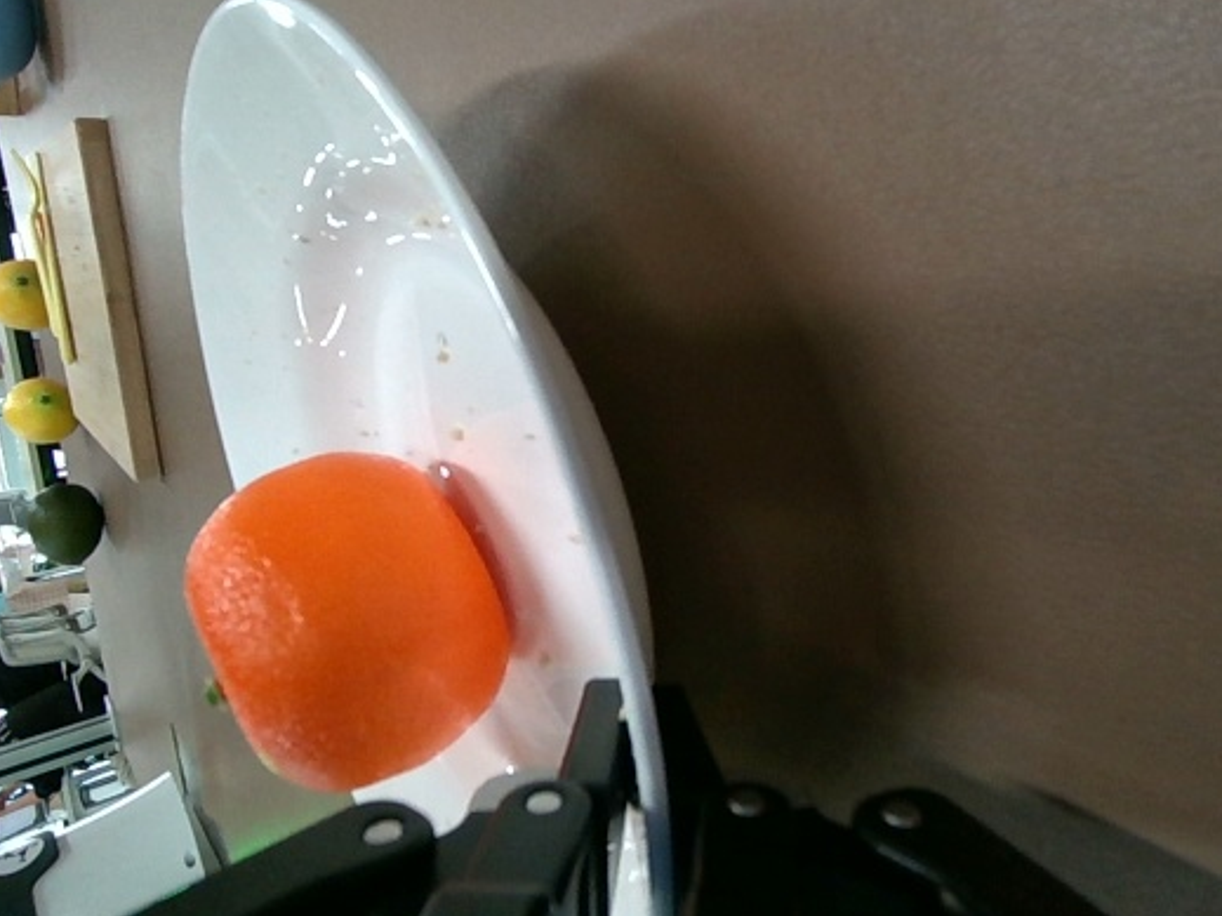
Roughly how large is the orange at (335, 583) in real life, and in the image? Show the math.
True span ≈ 7.1 cm
Opposite edges: (285, 466), (413, 765)
Span in the image = √((413 - 285)² + (765 - 466)²) = 325 px
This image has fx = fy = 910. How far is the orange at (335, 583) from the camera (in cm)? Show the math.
Depth = focal length × true span / span in the image = 910 × 7.1 / 325 = 19.9 cm
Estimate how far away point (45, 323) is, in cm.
83.6
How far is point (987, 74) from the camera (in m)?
0.113
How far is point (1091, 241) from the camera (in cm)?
10.7
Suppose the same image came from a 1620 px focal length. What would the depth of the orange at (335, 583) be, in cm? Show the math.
Depth = focal length × true span / span in the image = 1620 × 7.1 / 325 = 35.4 cm
